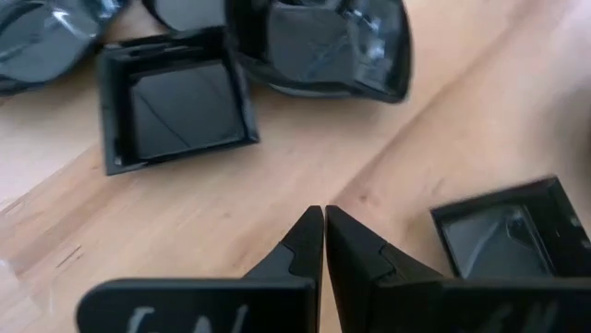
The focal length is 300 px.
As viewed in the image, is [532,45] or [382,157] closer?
[382,157]

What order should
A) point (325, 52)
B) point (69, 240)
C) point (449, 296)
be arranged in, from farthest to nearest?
1. point (325, 52)
2. point (69, 240)
3. point (449, 296)

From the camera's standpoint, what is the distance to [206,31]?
14.6 centimetres

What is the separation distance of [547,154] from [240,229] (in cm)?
15.8

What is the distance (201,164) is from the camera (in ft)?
0.451

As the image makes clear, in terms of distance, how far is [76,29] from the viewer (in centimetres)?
14.6

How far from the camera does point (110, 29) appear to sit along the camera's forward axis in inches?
6.04

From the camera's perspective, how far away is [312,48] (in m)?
0.156

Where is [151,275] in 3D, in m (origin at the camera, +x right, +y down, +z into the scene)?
(-0.061, 0.044, 0.123)

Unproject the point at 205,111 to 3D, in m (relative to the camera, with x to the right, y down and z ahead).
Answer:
(-0.044, -0.028, 0.142)

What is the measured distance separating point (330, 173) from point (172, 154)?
7.1 centimetres

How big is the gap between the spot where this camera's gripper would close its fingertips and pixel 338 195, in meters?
0.031

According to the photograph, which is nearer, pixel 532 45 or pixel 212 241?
pixel 212 241

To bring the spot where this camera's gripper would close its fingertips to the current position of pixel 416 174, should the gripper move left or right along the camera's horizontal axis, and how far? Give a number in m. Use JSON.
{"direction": "right", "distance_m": 0.047}

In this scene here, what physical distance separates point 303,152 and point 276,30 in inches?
2.65

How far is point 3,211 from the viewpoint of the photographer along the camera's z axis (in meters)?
0.125

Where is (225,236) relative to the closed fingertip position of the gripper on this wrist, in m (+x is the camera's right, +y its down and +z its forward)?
(-0.041, 0.010, 0.020)

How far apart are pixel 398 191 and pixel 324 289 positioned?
56 millimetres

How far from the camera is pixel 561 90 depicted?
0.163m

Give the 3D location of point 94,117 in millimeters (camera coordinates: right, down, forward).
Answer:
(-96, -25, 140)

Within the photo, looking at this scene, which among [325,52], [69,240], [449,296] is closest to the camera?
[449,296]

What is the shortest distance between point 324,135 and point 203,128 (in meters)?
0.057

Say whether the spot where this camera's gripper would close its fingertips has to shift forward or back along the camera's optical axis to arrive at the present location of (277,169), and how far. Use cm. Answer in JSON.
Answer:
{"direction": "forward", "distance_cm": 3.0}

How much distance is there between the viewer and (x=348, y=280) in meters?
0.076

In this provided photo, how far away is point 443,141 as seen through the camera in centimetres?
15.0

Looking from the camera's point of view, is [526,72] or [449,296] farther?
[526,72]
